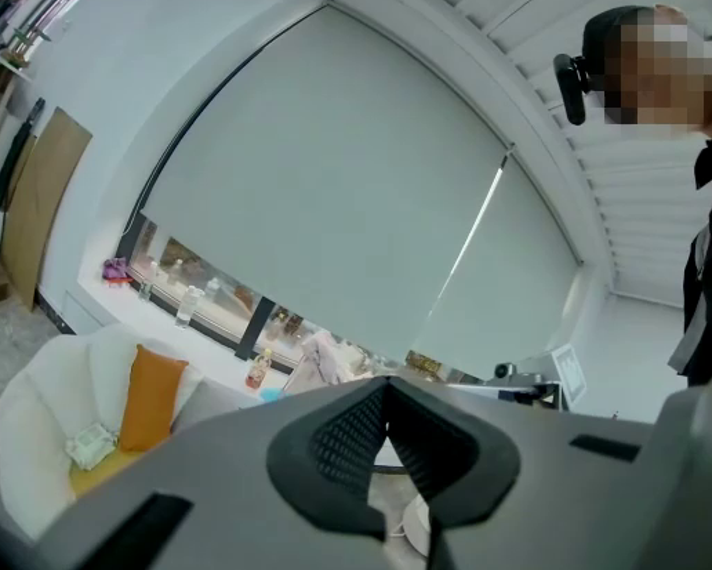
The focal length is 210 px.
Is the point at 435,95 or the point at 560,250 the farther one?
the point at 560,250

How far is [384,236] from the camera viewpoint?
1.080 m

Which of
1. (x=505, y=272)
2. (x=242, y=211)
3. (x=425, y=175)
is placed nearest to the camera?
(x=242, y=211)

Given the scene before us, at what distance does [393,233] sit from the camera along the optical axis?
3.569 ft

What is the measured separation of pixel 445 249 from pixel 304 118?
1082 millimetres

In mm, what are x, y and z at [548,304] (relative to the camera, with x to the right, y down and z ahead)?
(1807, 206, 1484)

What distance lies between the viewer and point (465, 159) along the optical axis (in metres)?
1.110

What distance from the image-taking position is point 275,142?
2.985ft

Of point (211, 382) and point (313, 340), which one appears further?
point (313, 340)

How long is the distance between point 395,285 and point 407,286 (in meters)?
0.077

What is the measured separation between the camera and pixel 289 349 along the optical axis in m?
1.314

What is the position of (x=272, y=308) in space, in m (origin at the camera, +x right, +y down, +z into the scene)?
(-0.437, 0.123, 1.073)

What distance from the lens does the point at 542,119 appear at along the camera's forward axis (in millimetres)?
852

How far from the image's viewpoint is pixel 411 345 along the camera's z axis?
1210 millimetres

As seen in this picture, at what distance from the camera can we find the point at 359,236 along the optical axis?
1.054 metres

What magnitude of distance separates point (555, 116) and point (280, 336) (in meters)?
2.444

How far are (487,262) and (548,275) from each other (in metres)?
0.873

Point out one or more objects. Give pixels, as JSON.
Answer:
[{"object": "cushion", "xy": [151, 399]}]
